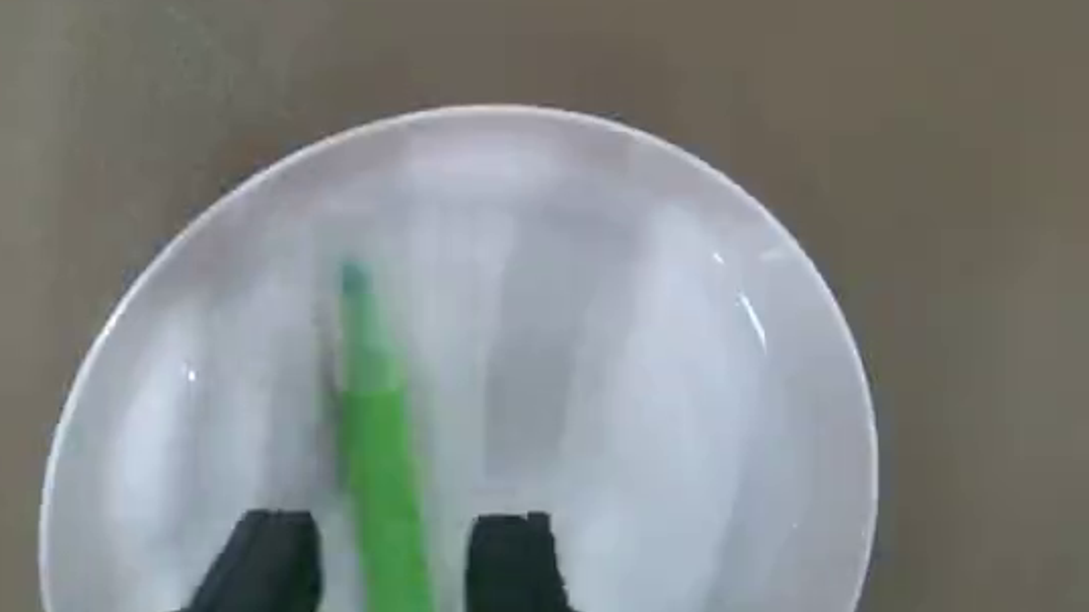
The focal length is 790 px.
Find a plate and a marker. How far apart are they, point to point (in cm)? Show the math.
Plate: pixel (704, 398), depth ≈ 18.4 cm
Marker: pixel (386, 501), depth ≈ 17.6 cm
Offset in the image plane ≈ 7.7 cm
Depth offset = 18.4 - 17.6 = 0.8 cm
Total distance = √(offset in the image plane² + depth offset²) = √(7.7² + 0.8²) = 7.7 cm
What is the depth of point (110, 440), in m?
0.160
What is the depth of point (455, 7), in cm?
16.9
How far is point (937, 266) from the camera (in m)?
0.197
